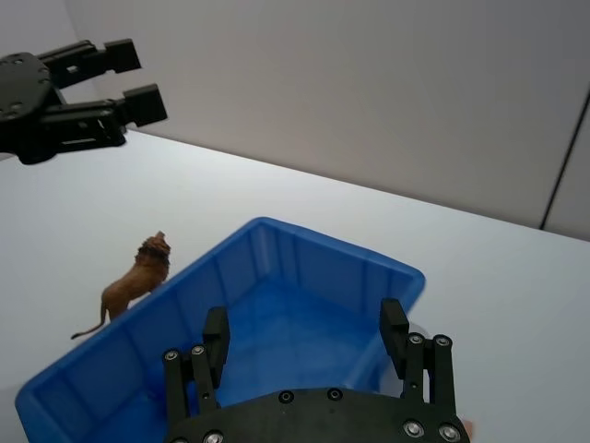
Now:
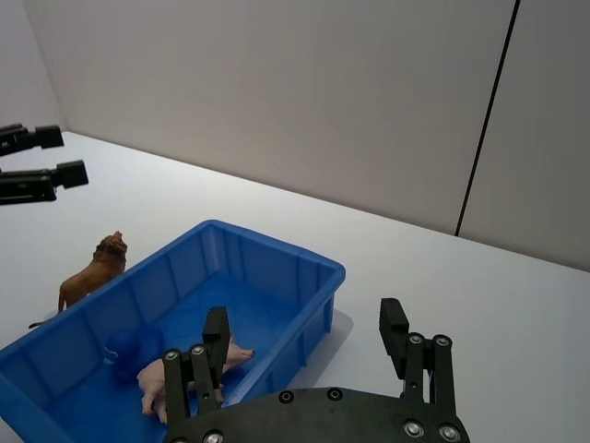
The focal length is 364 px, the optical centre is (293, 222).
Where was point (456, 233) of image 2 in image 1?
[541, 227]
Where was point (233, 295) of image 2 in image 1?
[288, 303]
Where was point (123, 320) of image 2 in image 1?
[170, 333]
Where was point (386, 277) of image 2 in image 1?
[463, 281]
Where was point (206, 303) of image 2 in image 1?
[258, 311]
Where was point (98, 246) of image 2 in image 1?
[140, 249]
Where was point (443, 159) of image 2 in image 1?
[528, 141]
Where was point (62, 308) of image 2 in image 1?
[104, 319]
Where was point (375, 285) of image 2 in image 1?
[455, 293]
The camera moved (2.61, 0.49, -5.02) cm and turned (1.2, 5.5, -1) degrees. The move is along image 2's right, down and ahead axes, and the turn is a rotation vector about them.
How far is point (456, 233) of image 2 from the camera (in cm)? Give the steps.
In image 1: (541, 227)
Lens distortion: small
With the camera's turn undone = (541, 227) rotated by (-1.2, -5.5, 1) degrees = (493, 238)
Shift in x = 493 - 456 = 37 px
Pixels from centre = 493 - 293 = 200 px
Depth = (focal length × move right - pixels from centre × move ahead) / shift = (364 × 2.61 - 200 × (-5.02)) / 37 = (950.04 - (-1004)) / 37 = 1954.04 / 37 = 52.8 cm
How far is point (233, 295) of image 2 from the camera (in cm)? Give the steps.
In image 1: (288, 303)
Lens distortion: small
With the camera's turn undone = (288, 303) rotated by (-1.2, -5.5, 1) degrees = (251, 311)
Shift in x = 251 - 233 = 18 px
Pixels from centre = 251 - 293 = -42 px
Depth = (focal length × move right - pixels from centre × move ahead) / shift = (364 × 2.61 - (-42) × (-5.02)) / 18 = (950.04 - 210.84) / 18 = 739.2 / 18 = 41.1 cm
